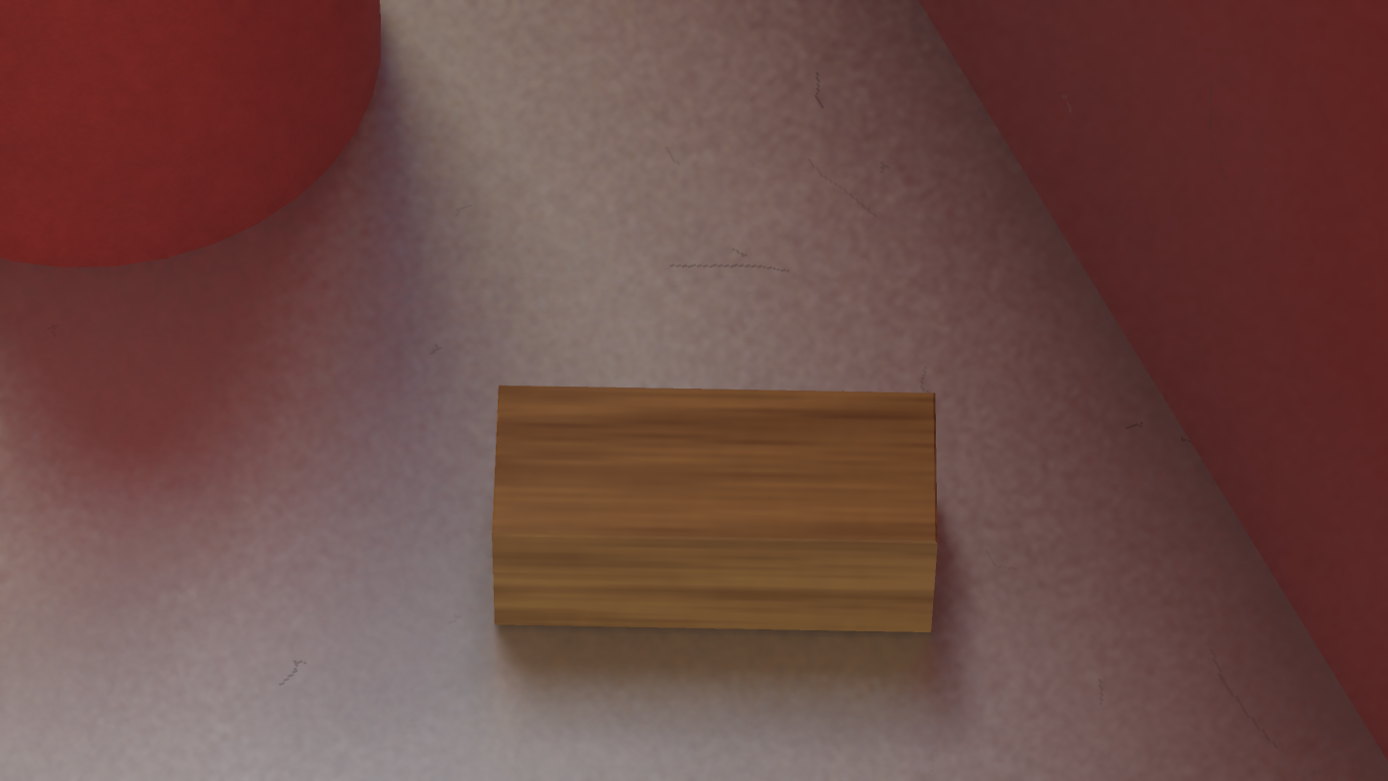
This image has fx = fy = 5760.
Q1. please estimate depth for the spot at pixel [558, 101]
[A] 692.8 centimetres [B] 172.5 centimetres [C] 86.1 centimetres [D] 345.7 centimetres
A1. [C] 86.1 centimetres

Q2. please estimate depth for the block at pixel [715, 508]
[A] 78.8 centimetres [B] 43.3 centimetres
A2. [A] 78.8 centimetres

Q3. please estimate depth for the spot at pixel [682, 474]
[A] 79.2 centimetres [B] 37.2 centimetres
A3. [A] 79.2 centimetres

